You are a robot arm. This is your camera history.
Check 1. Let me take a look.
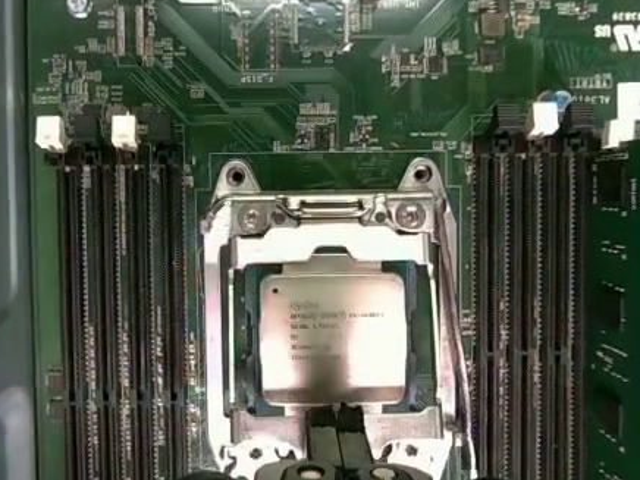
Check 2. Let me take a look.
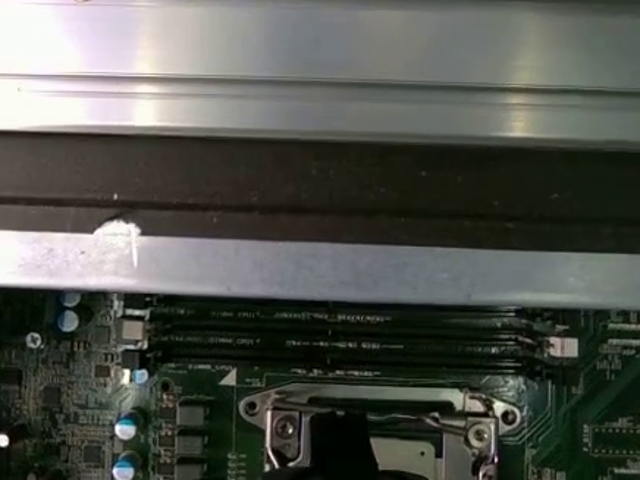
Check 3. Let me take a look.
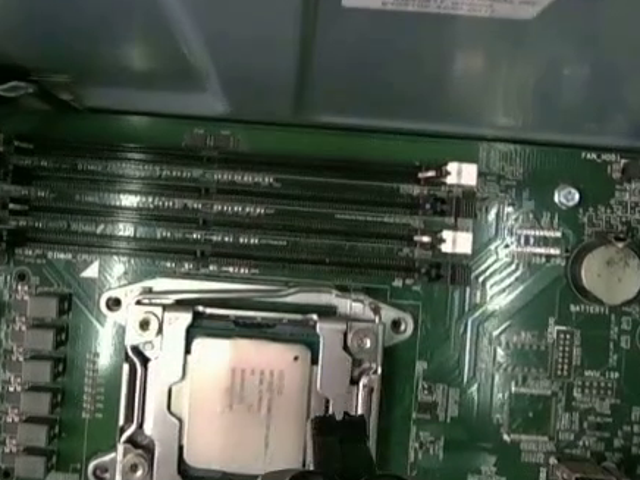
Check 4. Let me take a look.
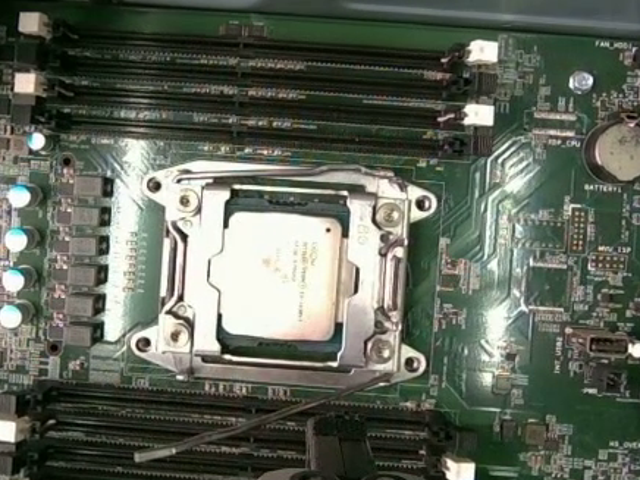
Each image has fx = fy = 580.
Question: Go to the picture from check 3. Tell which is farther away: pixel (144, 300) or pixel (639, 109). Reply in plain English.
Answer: Out of pixel (144, 300) and pixel (639, 109), the one further from the camera is pixel (144, 300).

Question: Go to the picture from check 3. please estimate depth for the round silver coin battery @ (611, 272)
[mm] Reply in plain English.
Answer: Judging by eye, the round silver coin battery @ (611, 272) is 192mm from the camera.

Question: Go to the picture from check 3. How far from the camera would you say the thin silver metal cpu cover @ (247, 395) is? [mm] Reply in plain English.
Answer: The picture puts the thin silver metal cpu cover @ (247, 395) at a depth of 184mm.

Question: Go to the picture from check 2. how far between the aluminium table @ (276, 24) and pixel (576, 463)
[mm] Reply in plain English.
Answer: distance from the aluminium table @ (276, 24) to pixel (576, 463) is roughly 207mm

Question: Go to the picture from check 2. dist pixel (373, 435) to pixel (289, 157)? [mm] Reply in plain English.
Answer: The actual distance between pixel (373, 435) and pixel (289, 157) is close to 167mm.

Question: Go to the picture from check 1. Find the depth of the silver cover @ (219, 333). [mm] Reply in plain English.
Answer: The range from the camera to the silver cover @ (219, 333) is 173mm.

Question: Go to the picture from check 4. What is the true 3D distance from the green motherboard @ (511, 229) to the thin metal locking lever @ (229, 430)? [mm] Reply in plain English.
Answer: Measured point to point, the green motherboard @ (511, 229) and the thin metal locking lever @ (229, 430) are 120mm apart.

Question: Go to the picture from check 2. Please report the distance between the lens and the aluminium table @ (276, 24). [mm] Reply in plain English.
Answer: The estimated depth of the aluminium table @ (276, 24) from the camera is 243mm.

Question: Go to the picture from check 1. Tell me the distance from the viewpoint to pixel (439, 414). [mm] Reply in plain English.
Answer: The range from the camera to pixel (439, 414) is 180mm.

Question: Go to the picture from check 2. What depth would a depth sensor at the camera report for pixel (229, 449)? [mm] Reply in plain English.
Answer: From the lens, pixel (229, 449) is about 214mm away.

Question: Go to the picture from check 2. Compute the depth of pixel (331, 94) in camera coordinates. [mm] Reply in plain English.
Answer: Pixel (331, 94) is at a depth of 249mm.

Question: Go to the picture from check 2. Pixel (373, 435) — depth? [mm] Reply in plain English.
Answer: Pixel (373, 435) is at a depth of 212mm.

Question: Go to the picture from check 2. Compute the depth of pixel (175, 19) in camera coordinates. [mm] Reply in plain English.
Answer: The distance from the camera to pixel (175, 19) comes out to 241mm.

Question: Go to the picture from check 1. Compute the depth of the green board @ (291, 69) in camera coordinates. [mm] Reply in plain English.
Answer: The depth of the green board @ (291, 69) is 171mm.

